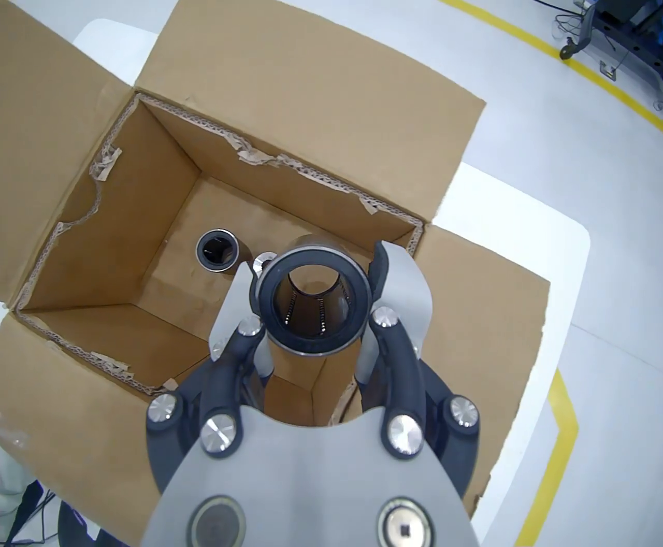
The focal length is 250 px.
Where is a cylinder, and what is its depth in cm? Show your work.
Location: (219, 251)
Endpoints: (206, 269), (237, 238)
Size in the image = √((237 - 206)² + (269 - 238)²) = 44 px
Real size ≈ 5.0 cm
Depth = focal length · real size / size in the image = 250 · 5.0 / 44 = 28.4 cm
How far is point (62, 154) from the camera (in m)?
0.192
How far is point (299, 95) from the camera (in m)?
0.215
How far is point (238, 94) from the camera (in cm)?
21.5
